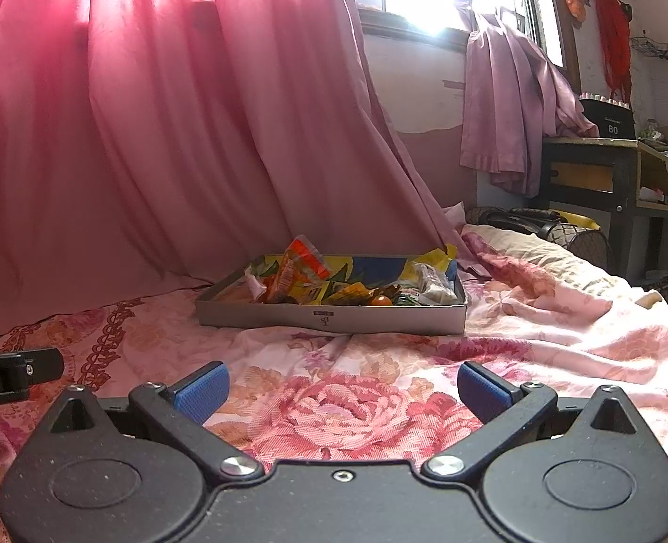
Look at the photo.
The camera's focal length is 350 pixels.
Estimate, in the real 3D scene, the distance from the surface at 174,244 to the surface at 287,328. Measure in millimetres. 321mm
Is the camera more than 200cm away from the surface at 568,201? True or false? False
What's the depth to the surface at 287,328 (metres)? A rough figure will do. 0.42m
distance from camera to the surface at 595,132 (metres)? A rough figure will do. 0.67m
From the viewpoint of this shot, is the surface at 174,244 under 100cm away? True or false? True
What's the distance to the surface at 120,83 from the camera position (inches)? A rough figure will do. 18in
